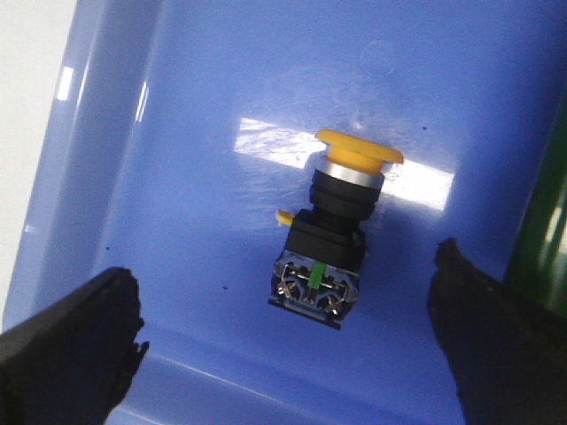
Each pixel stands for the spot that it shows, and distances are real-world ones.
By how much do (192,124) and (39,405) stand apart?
6.14 inches

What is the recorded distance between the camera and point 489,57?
0.192m

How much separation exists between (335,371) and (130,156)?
14.5 cm

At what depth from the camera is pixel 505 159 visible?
7.57 inches

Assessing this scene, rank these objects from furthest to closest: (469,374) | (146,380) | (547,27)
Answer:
(146,380)
(547,27)
(469,374)

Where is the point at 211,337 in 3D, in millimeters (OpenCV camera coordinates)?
(-36, 72, 217)

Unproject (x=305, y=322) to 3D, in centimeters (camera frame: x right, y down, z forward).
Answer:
(1.0, 6.3, 20.9)

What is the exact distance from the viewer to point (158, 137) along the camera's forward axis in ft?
0.706

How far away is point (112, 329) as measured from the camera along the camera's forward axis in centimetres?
10.0

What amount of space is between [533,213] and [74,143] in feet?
0.597

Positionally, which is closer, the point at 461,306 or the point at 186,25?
the point at 461,306

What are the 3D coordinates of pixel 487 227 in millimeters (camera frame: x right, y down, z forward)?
(91, 15, 195)

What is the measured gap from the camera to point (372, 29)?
0.199 m

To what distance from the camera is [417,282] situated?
7.88 inches

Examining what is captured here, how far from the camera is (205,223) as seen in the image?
214mm

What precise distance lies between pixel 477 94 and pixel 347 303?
10.8 cm

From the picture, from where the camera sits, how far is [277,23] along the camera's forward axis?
20.5 centimetres

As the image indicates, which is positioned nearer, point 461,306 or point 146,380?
point 461,306

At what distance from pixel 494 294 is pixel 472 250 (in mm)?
113

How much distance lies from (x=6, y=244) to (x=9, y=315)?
47 mm

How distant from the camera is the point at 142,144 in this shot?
0.709ft

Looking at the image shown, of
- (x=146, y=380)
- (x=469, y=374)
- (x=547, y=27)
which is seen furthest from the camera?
(x=146, y=380)

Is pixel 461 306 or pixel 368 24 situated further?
pixel 368 24
